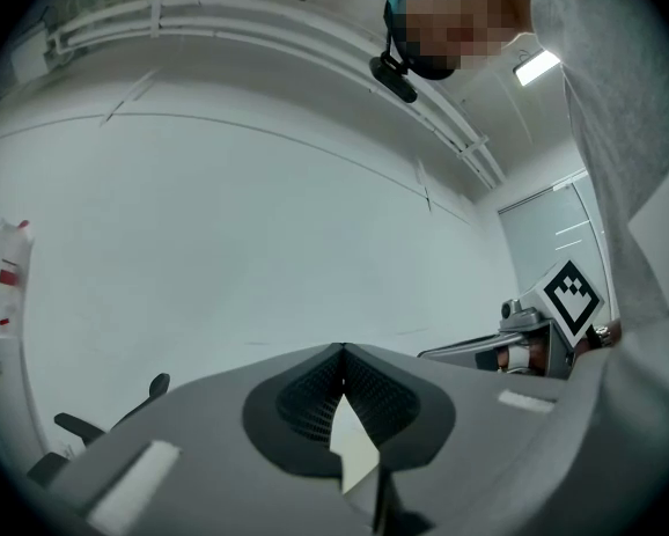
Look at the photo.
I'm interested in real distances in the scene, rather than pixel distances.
How far is pixel (433, 215) to pixel (410, 129)? 134.9 centimeters.
How far is pixel (479, 229) to pixel (223, 190)? 280.1 centimeters.
How far is pixel (279, 107) to pixel (300, 257)? 111.4 centimeters.
nearer the camera? pixel (279, 107) or pixel (300, 257) Pixel (300, 257).
Give the depth of pixel (223, 190) relative to the camera. 65.3 centimeters.
Let me know whether pixel (434, 114) is farther from the camera than 200 centimeters. No.
Check the photo: how much farther is pixel (410, 129) than pixel (433, 215)? 34.7 centimeters.
